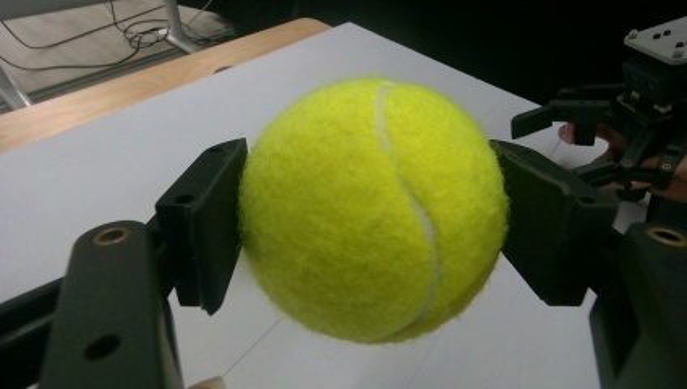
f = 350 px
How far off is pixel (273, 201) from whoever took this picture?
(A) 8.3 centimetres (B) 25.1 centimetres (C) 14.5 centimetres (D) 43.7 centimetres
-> A
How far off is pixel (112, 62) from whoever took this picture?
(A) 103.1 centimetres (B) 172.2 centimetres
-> B
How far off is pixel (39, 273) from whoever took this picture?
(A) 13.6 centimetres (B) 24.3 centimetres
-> B
